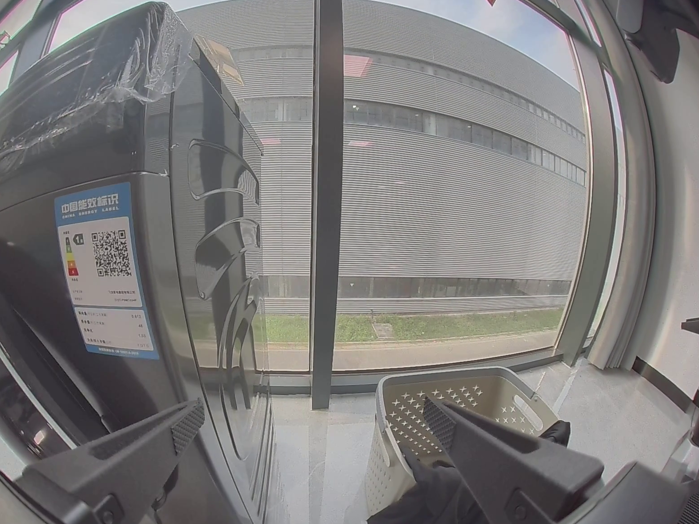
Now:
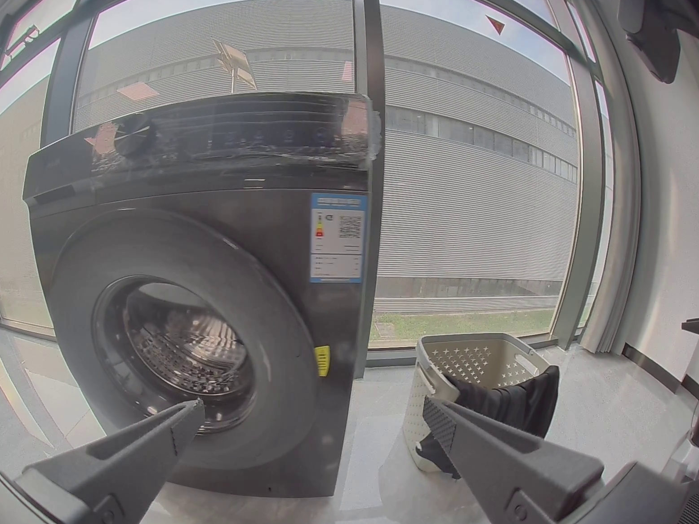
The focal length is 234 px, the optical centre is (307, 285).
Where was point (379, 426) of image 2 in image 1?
[337, 473]
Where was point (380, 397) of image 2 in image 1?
[345, 434]
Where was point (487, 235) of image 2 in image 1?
[483, 236]
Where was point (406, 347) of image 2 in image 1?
[384, 369]
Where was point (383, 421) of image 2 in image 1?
[343, 467]
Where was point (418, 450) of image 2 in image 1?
out of view
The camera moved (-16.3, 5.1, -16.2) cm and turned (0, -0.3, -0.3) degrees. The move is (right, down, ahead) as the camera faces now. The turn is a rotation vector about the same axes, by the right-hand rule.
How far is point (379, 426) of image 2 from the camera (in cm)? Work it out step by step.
In image 1: (337, 473)
Lens distortion: too large to triangulate
Depth ≈ 71.8 cm
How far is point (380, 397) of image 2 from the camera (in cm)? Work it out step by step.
In image 1: (345, 434)
Lens distortion: too large to triangulate
Depth ≈ 85.3 cm
